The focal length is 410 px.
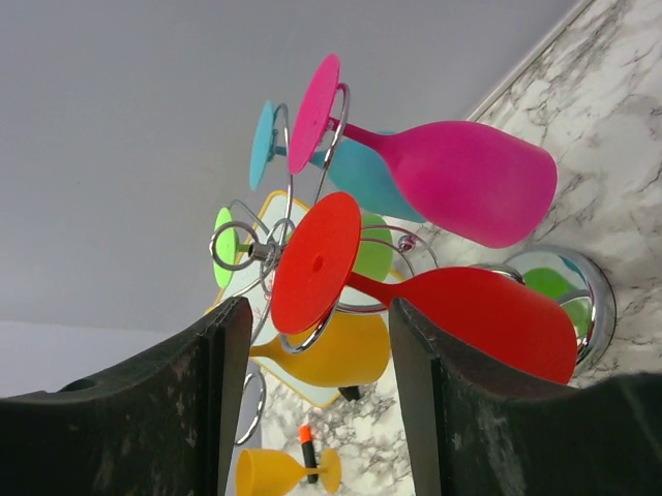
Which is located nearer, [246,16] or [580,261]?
[580,261]

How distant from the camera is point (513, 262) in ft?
1.547

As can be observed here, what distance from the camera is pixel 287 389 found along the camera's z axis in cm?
96.5

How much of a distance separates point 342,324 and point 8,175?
543mm

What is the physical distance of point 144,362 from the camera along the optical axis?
0.084 meters

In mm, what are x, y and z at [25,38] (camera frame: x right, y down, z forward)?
(-330, -227, 429)

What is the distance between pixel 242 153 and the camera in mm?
616

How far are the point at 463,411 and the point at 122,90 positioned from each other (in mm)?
565

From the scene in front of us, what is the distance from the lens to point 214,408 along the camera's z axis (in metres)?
0.096

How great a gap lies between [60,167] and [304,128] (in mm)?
491

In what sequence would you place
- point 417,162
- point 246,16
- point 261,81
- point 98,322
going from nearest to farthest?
point 417,162, point 246,16, point 261,81, point 98,322

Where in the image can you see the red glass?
(465,311)

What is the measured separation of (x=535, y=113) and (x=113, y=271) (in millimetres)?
799

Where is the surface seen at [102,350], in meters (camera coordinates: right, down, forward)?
(-0.581, 0.251, 1.009)

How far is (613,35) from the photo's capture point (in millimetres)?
442

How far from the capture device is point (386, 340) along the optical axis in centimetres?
39.9

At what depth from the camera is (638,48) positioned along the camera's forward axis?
1.364ft

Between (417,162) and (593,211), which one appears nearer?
(417,162)
